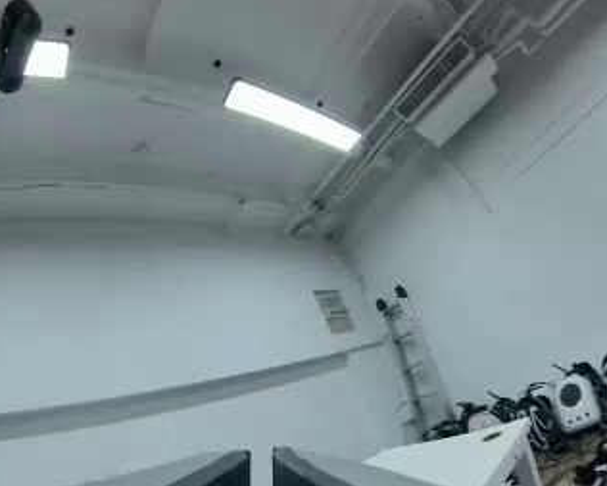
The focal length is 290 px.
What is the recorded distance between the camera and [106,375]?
1607 mm

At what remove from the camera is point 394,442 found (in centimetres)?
270.9

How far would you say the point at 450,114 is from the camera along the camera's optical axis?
2812 millimetres

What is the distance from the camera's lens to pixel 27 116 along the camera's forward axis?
5.282 ft

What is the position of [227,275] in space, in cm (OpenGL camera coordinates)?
(-75.2, -31.4, -282.1)

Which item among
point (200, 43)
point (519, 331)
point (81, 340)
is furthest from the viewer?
point (519, 331)

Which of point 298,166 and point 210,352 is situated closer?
point 210,352

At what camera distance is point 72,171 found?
201.7cm

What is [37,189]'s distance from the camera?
1.838 m

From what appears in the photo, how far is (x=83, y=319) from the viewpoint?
5.750ft

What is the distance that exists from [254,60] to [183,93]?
69.0 centimetres

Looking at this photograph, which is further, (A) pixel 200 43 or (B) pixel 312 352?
(B) pixel 312 352

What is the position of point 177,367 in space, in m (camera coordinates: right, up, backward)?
(-0.959, -0.943, -1.948)

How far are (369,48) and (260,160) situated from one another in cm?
150.8

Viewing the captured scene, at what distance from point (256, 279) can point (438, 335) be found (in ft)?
7.028

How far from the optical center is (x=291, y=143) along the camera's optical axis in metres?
3.028

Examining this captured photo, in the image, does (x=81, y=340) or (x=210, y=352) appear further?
(x=210, y=352)

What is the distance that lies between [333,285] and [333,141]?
1.810m

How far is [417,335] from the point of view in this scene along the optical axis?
3202 millimetres

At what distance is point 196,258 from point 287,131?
1.534 m

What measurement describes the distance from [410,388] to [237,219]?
2.835 m

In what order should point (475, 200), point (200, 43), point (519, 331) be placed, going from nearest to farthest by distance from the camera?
point (200, 43), point (519, 331), point (475, 200)

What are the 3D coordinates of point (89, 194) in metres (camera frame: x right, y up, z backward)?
(-1.827, 0.500, -2.160)
